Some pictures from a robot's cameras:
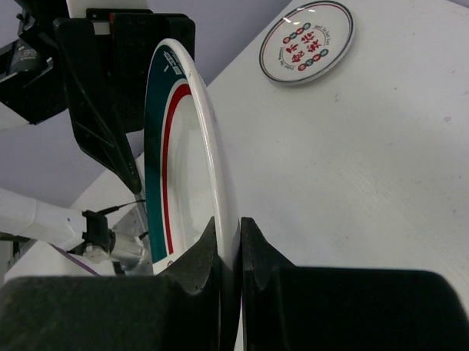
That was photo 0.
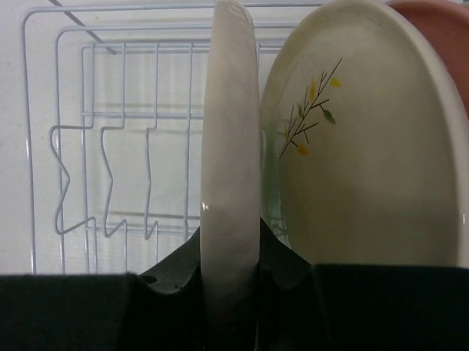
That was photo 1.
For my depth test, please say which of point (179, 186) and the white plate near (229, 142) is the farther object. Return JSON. {"answer": "point (179, 186)"}
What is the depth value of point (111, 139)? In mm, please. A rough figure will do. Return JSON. {"answer_mm": 302}
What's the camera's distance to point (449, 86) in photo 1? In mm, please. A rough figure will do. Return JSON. {"answer_mm": 91}
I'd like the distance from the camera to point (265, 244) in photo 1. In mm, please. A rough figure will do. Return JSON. {"answer_mm": 103}
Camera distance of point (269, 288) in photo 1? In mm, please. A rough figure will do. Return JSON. {"answer_mm": 62}
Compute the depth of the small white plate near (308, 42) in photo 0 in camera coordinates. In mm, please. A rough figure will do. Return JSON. {"answer_mm": 628}
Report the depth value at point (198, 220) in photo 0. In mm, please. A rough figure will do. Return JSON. {"answer_mm": 203}
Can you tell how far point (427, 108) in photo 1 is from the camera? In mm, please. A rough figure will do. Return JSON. {"answer_mm": 97}
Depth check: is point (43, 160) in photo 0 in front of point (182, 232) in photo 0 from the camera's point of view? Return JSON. {"answer": false}
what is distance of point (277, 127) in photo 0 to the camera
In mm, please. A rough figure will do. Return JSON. {"answer_mm": 607}
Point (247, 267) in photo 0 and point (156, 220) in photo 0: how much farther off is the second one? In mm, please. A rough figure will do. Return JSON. {"answer_mm": 173}
